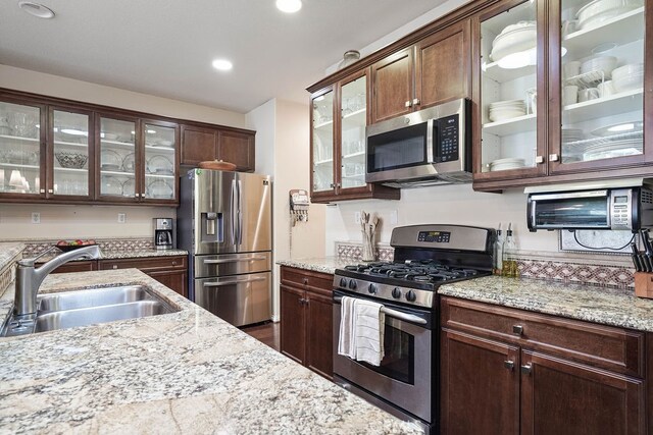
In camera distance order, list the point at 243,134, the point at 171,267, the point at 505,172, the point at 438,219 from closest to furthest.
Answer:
the point at 505,172 < the point at 438,219 < the point at 171,267 < the point at 243,134

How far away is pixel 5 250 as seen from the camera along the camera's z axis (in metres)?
2.05

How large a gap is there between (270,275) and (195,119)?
7.29 feet

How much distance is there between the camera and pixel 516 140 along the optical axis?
2.01 metres

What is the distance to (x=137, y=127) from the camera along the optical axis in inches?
154

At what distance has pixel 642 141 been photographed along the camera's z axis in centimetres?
147

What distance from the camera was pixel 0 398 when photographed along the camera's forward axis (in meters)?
0.65

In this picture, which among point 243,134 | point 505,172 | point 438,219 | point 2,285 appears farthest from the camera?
point 243,134

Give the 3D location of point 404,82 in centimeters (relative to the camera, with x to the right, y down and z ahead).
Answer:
(52, -90, 238)

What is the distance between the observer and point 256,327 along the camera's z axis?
418 cm

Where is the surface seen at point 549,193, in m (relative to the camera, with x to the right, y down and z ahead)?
(1.12, -0.12, 1.79)

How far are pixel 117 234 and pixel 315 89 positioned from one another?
2.77 m

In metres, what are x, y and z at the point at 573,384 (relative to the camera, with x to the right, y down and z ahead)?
(0.91, 0.62, 1.32)

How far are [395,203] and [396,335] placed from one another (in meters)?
1.20

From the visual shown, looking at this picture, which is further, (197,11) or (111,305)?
(197,11)

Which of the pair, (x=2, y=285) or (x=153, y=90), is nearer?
(x=2, y=285)

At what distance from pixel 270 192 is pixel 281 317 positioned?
181 centimetres

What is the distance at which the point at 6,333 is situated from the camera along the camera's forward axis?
3.83 feet

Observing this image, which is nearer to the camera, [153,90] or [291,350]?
[291,350]

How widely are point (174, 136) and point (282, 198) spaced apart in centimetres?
143

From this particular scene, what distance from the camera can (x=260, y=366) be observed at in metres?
0.78

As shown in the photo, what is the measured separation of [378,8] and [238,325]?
3.40m

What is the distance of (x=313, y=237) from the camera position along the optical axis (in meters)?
4.70
